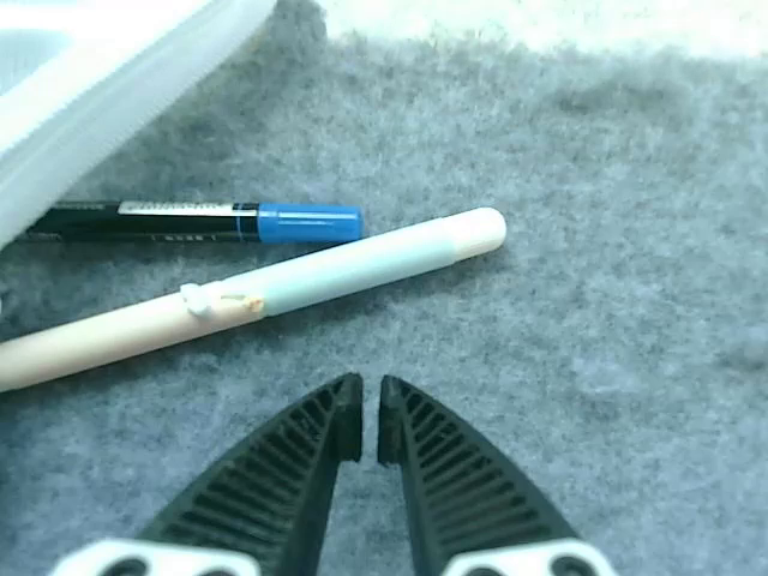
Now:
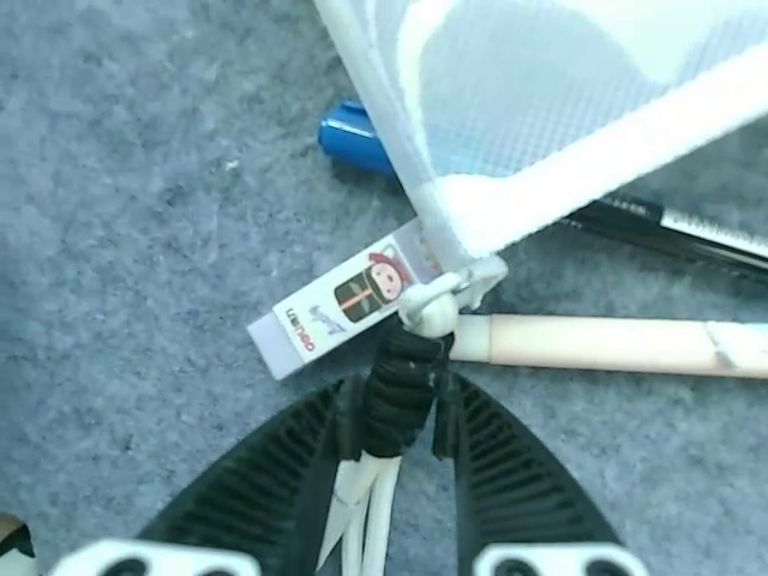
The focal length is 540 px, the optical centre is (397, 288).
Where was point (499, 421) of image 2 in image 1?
on the gripper
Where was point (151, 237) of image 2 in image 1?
out of view
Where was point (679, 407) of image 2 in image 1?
[211, 372]
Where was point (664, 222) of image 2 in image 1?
[121, 211]
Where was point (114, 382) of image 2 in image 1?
out of view
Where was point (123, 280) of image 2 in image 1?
out of view
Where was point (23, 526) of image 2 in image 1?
out of view
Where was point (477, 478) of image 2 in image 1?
on the gripper
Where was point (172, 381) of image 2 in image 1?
out of view
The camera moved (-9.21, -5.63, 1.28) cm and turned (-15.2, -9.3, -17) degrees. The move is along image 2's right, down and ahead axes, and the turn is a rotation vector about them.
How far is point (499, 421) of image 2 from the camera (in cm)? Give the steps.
Match in image 1: it moves with the camera, so can't triangulate
Depth ≈ 10.8 cm
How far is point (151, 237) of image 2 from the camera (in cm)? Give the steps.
Match in image 1: out of view, so can't triangulate
Depth ≈ 15.0 cm
